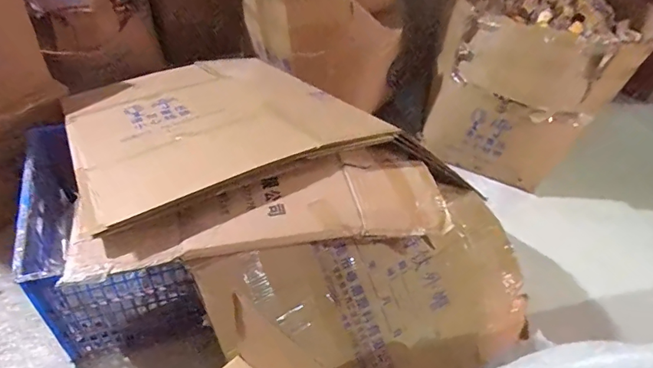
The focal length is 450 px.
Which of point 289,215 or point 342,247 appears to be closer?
point 289,215

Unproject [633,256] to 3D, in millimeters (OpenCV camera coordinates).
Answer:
(1160, 279, 1810)

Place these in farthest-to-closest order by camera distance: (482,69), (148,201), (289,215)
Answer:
(482,69)
(148,201)
(289,215)

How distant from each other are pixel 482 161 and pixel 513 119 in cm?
19.7

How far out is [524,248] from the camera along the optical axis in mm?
1791

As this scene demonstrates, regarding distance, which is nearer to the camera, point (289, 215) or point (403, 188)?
point (289, 215)

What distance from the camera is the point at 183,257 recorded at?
0.906 m

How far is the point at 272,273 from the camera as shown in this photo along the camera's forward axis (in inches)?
41.25

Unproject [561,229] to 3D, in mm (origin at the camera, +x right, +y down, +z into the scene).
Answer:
(954, 191, 1932)

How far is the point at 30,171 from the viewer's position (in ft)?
3.618

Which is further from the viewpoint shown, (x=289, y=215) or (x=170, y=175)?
(x=170, y=175)

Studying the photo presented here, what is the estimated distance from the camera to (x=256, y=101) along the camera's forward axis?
1358 mm

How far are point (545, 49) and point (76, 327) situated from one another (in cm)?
174.6

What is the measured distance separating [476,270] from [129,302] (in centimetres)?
101.6

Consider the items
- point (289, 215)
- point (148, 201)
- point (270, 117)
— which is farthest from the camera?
point (270, 117)

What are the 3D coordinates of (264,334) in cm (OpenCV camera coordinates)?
(-15.1, 36.4, 106.3)

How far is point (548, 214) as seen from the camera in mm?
1942

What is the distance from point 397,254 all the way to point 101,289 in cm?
75.6

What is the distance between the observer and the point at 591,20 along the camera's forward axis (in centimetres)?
199.3

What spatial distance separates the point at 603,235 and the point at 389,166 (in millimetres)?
1180

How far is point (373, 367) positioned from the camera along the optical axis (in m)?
1.168

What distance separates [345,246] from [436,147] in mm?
966

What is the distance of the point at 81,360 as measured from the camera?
1.196m
